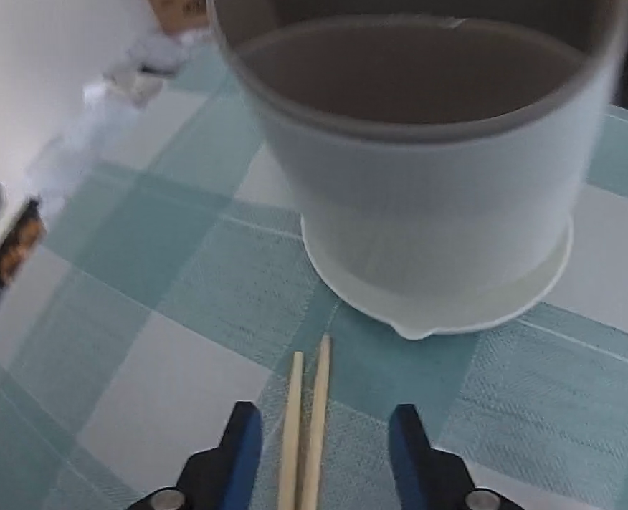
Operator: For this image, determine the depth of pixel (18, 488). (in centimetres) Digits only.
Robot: 16.0
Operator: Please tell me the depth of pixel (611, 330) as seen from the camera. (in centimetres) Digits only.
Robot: 14.7
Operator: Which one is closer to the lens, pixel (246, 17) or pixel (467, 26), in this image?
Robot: pixel (467, 26)
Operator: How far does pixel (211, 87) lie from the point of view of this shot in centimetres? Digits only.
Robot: 29.3
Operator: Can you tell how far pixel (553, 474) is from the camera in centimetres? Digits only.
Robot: 12.4
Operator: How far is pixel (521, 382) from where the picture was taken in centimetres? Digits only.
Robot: 14.6
